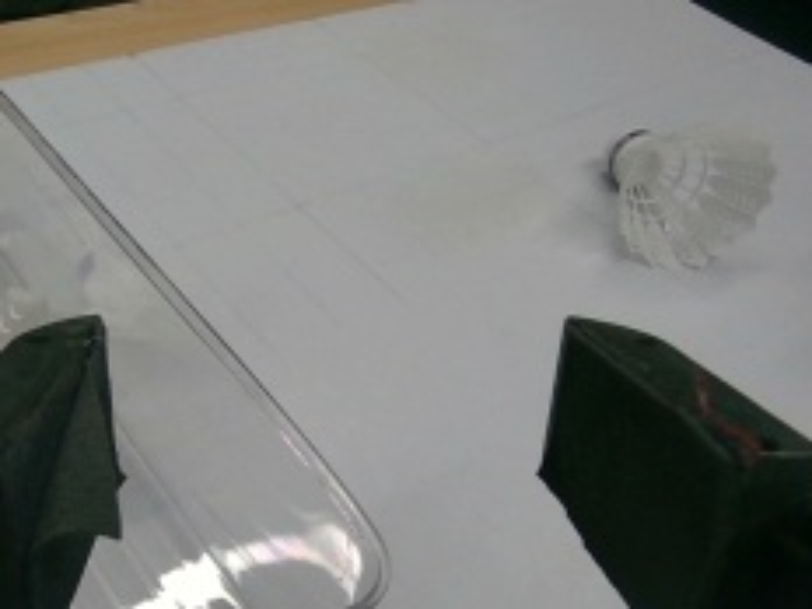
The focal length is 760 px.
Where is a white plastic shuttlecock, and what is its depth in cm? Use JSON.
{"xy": [694, 176], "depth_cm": 33.2}
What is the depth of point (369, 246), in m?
0.32
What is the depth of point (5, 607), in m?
0.08
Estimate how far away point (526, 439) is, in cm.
26.1
